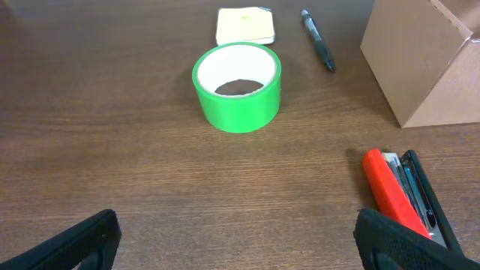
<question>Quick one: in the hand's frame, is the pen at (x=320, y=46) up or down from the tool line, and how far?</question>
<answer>0.038 meters up</answer>
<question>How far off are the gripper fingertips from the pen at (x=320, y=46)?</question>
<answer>0.288 meters</answer>
